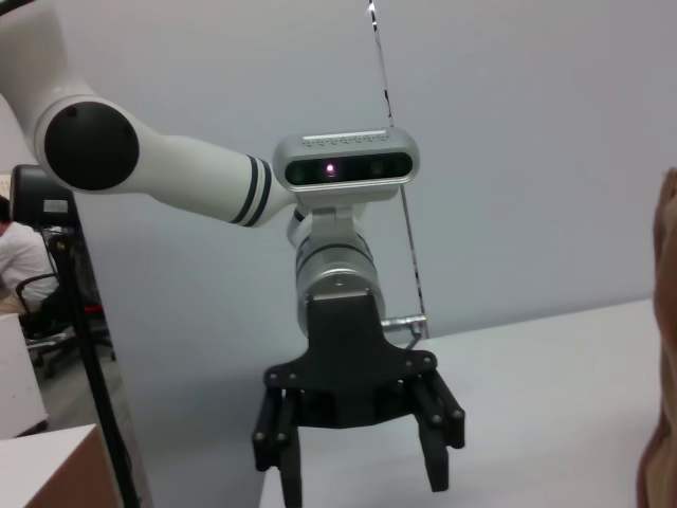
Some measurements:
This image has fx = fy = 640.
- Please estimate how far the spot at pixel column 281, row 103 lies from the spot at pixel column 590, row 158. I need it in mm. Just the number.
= 405
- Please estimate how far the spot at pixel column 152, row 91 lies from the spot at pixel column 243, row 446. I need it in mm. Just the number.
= 496
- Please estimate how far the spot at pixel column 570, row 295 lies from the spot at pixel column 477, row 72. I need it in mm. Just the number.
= 326
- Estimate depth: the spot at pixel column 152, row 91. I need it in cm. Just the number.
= 81.4
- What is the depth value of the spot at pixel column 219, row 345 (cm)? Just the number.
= 87.9
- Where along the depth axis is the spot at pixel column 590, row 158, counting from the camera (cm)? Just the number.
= 83.6
